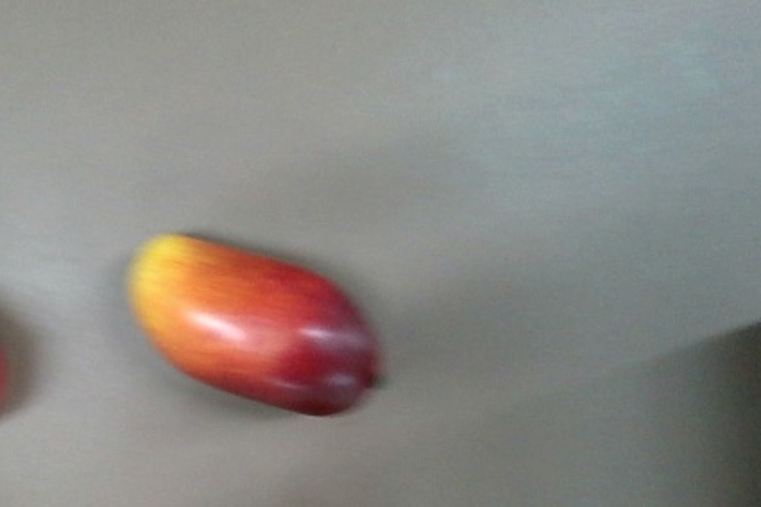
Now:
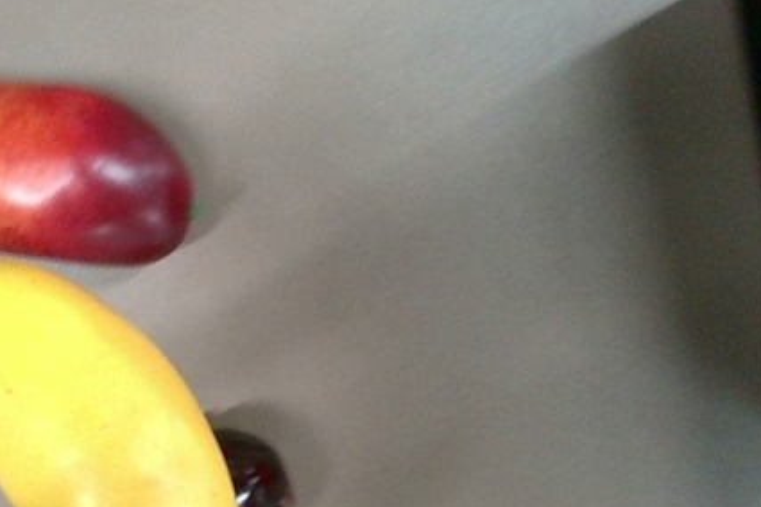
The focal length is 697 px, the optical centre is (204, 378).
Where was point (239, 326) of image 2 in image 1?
[380, 472]
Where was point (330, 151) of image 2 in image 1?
[484, 343]
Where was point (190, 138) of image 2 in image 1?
[372, 314]
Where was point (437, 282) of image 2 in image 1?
[554, 464]
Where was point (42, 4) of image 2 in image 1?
[275, 190]
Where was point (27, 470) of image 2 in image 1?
moved
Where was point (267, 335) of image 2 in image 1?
[403, 483]
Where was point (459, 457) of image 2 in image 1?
out of view
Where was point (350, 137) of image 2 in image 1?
[502, 335]
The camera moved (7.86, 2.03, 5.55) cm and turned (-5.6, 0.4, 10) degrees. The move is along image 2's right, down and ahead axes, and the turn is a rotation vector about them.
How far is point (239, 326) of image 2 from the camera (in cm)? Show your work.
In image 1: (380, 472)
Lens distortion: small
Without the rotation = (380, 472) rotated by (5.6, -0.4, -10) degrees = (381, 372)
Disparity in x = 381 − 239 = 142 px
Pixels from centre = 381 − 204 = 177 px
Depth = (focal length × move right − pixels from centre × move ahead) / disparity = (697 × 7.86 − 177 × 5.55) / 142 = (5478.42 − 982.35) / 142 = 4496.07 / 142 = 31.7 cm
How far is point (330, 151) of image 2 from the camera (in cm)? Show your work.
In image 1: (484, 343)
Lens distortion: small
Without the rotation = (484, 343) rotated by (5.6, -0.4, -10) degrees = (466, 226)
Disparity in x = 466 − 330 = 136 px
Pixels from centre = 466 − 204 = 262 px
Depth = (focal length × move right − pixels from centre × move ahead) / disparity = (697 × 7.86 − 262 × 5.55) / 136 = (5478.42 − 1454.1) / 136 = 4024.32 / 136 = 29.6 cm
